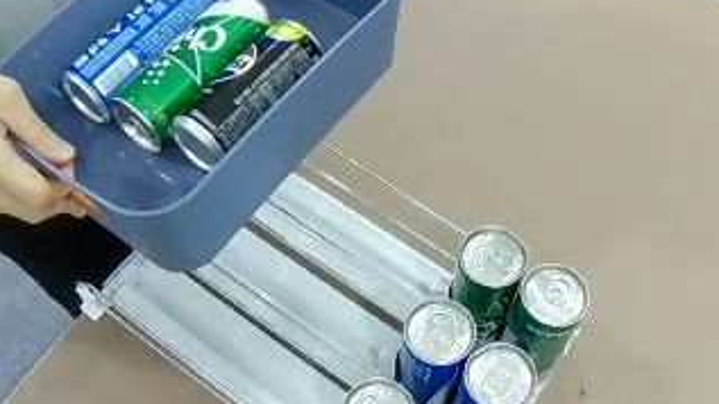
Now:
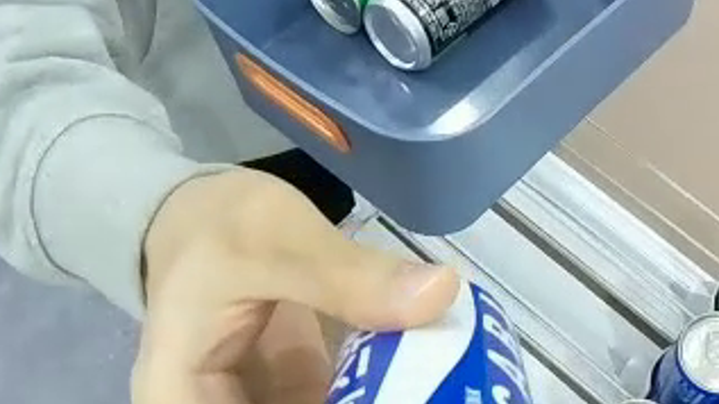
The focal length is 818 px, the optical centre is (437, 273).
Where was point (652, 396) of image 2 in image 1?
[396, 377]
